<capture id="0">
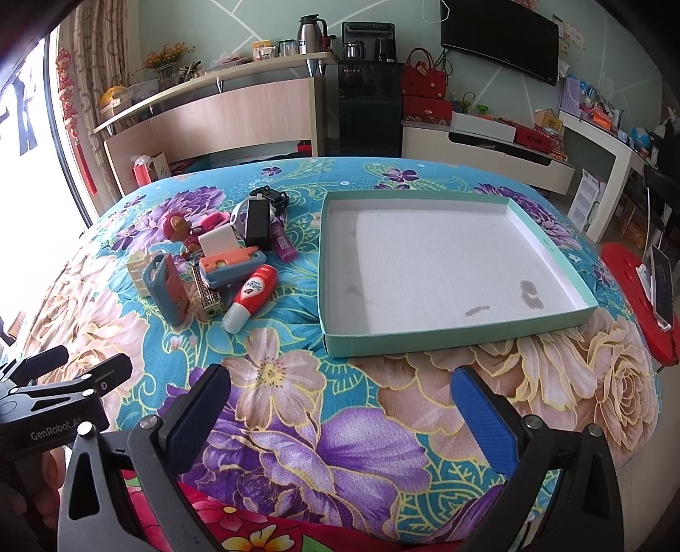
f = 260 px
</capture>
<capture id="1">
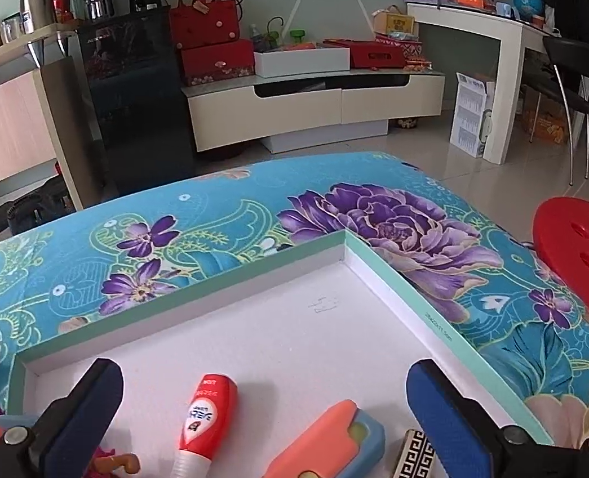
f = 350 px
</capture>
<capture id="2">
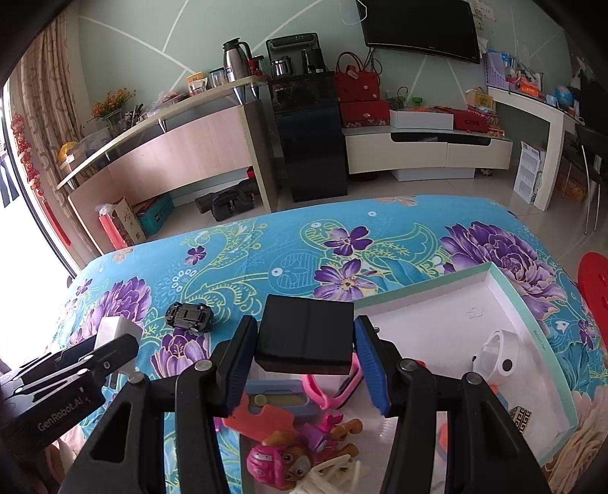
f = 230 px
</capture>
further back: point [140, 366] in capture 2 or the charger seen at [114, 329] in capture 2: point [140, 366] in capture 2
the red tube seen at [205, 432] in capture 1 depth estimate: 0.16 meters
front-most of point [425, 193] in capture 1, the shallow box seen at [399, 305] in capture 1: the shallow box seen at [399, 305] in capture 1
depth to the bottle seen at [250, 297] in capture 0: 0.22 meters
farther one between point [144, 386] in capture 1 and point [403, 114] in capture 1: point [403, 114] in capture 1
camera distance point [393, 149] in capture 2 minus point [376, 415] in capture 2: 0.96 meters
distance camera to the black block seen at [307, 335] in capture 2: 0.11 meters
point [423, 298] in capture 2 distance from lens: 0.23 meters
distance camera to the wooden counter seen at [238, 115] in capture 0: 1.21 meters
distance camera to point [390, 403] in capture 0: 0.17 meters
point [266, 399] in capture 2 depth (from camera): 0.15 meters
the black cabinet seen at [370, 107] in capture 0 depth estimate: 1.05 meters
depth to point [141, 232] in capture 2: 1.30 meters
